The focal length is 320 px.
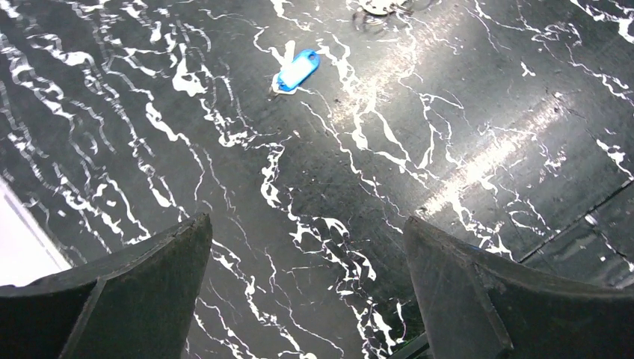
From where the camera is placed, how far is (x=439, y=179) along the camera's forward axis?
30.7 cm

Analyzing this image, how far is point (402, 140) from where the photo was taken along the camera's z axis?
1.017 feet

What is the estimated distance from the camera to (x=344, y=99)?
0.32 meters

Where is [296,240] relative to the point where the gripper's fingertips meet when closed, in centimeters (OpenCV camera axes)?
(-1.3, 4.2, 18.5)

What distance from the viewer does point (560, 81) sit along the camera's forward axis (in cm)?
28.4

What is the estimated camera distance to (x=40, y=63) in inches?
14.64

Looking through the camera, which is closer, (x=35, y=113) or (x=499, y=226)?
(x=499, y=226)

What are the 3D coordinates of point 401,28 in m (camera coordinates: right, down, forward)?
(0.086, -0.145, 0.304)

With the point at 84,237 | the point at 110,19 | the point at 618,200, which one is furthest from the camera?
the point at 84,237

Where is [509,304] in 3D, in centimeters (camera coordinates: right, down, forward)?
(4.3, 2.7, 7.0)

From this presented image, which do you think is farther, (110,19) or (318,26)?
(110,19)

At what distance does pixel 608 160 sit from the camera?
0.924 ft

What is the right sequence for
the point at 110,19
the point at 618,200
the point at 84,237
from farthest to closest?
1. the point at 84,237
2. the point at 110,19
3. the point at 618,200

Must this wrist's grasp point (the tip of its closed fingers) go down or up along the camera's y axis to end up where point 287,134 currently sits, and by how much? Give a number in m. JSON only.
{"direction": "up", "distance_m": 0.066}

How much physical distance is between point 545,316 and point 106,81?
428 millimetres

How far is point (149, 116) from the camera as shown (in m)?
0.35

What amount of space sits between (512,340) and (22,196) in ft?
1.67

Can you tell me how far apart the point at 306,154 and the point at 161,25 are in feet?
0.69

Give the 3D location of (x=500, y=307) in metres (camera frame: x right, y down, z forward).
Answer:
(0.043, 0.029, 0.073)

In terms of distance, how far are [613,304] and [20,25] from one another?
54.1 centimetres

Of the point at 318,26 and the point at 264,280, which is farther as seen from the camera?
the point at 264,280

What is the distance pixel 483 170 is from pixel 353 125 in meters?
0.13

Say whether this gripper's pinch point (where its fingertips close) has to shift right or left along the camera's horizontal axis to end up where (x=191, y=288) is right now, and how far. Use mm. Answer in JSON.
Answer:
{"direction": "left", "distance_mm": 44}

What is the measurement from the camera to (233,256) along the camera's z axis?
1.138 feet

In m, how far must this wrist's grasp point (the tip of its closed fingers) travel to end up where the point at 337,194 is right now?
0.18

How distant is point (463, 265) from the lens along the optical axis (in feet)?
0.30

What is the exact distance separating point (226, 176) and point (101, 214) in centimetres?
16.2
